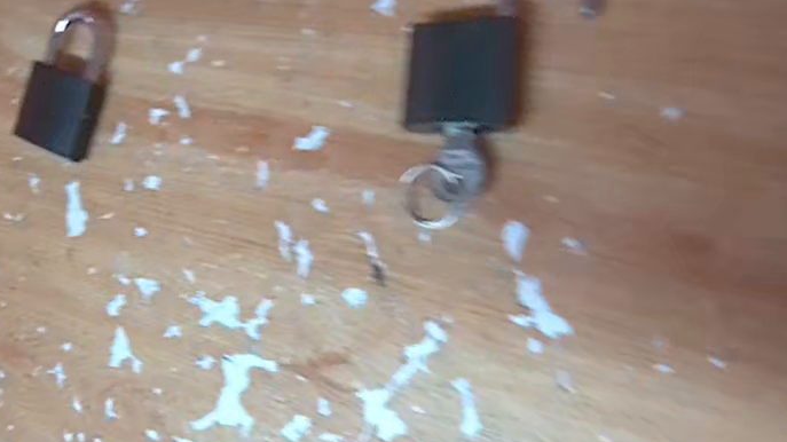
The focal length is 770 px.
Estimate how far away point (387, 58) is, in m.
0.24
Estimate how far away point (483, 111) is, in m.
0.21
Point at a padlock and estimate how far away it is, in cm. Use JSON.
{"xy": [60, 104], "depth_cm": 28.6}
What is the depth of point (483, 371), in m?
0.22
